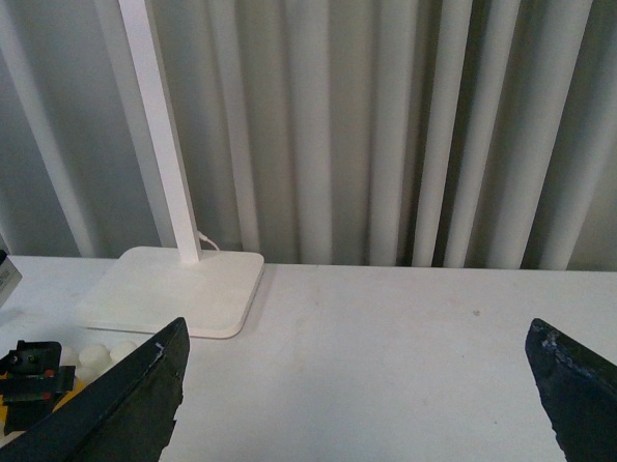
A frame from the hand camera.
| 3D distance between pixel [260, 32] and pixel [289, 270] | 311 mm |
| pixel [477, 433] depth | 356 mm |
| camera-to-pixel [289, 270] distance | 585 mm |
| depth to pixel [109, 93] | 564 mm |
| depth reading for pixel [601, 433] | 75 mm |
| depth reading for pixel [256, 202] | 613 mm |
